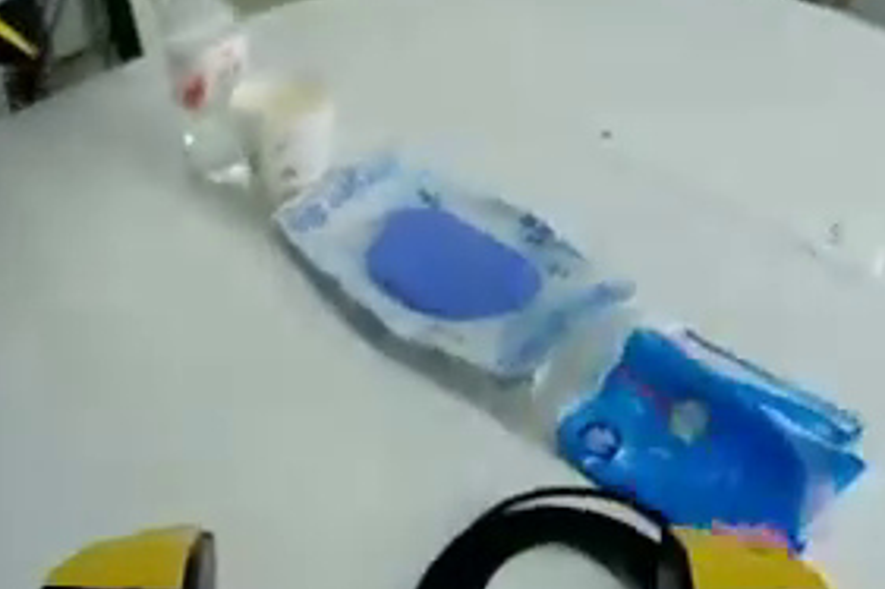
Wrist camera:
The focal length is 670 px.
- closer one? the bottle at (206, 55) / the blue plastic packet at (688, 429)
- the blue plastic packet
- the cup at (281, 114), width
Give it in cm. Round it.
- 6 centimeters
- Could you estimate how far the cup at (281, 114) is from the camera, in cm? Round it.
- 40 centimeters
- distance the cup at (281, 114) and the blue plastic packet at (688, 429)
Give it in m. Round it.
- 0.29 meters
